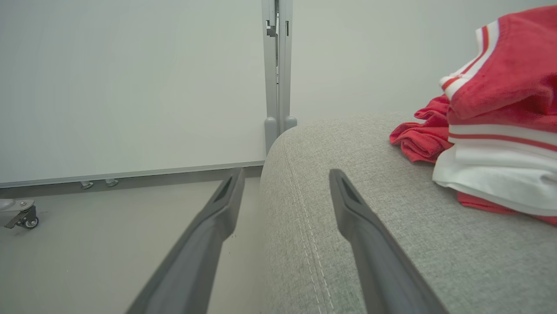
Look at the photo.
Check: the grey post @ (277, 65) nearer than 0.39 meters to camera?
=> no
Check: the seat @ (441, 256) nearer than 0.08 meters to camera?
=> no
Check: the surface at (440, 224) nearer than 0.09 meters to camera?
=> no
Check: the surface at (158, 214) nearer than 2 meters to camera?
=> yes
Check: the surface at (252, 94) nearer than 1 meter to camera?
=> yes
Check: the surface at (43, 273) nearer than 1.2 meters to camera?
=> yes
